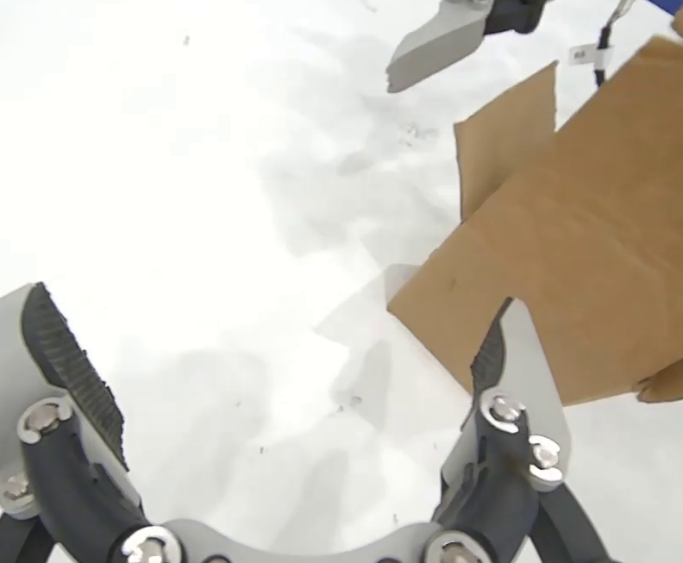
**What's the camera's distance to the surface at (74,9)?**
Approximately 26.0 cm

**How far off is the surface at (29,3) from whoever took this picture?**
Approximately 25.2 cm

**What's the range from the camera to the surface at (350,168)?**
Approximately 26.5 cm

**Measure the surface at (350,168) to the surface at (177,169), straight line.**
Approximately 10.6 cm

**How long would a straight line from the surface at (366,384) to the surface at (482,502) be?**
Approximately 14.1 cm

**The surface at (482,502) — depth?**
Approximately 6.9 cm

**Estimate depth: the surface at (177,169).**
Approximately 23.0 cm

